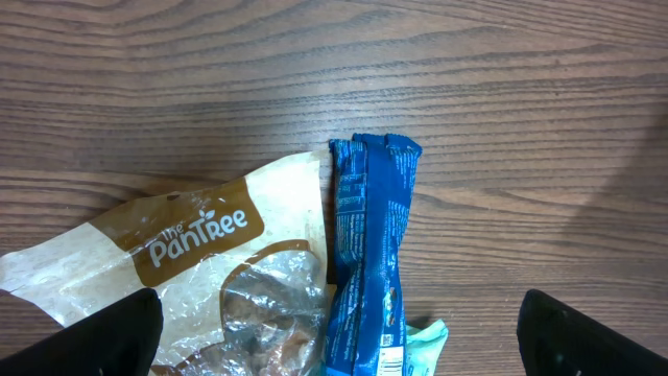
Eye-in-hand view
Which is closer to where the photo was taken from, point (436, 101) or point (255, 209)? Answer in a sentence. Looking at point (436, 101) and point (255, 209), what sits nearer the lens is point (255, 209).
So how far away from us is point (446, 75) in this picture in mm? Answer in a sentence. The z-distance from the camera to point (446, 75) is 243 mm.
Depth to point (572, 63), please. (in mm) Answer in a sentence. Point (572, 63) has a depth from the camera of 261 mm.
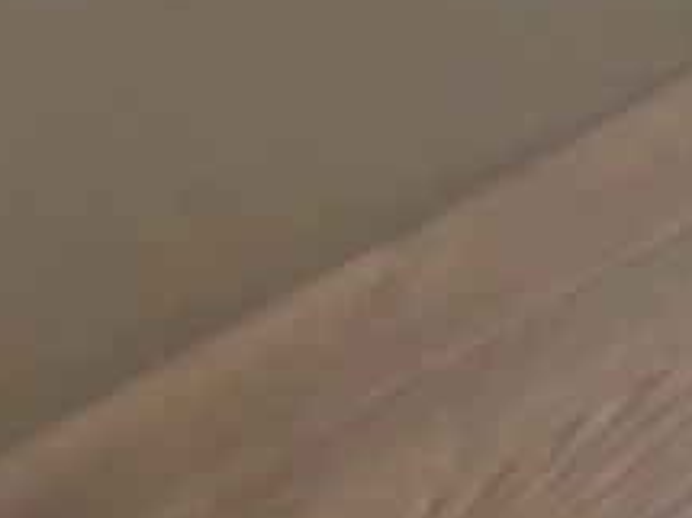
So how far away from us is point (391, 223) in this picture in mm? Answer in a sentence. The z-distance from the camera to point (391, 223) is 651 mm.
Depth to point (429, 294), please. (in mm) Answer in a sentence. Point (429, 294) has a depth from the camera of 552 mm.
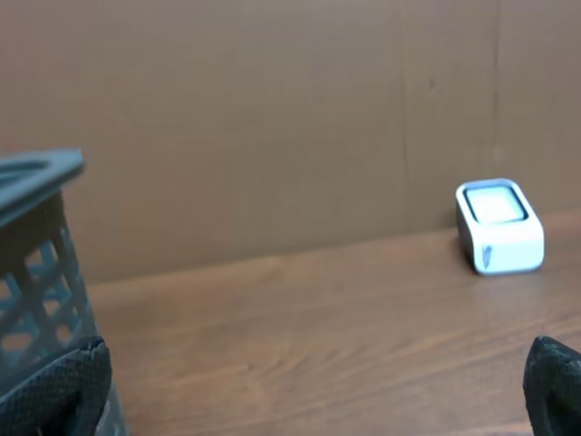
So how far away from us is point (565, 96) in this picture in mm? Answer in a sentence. The z-distance from the camera to point (565, 96) is 582 mm.
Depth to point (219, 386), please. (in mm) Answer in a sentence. Point (219, 386) has a depth from the camera of 425 mm.
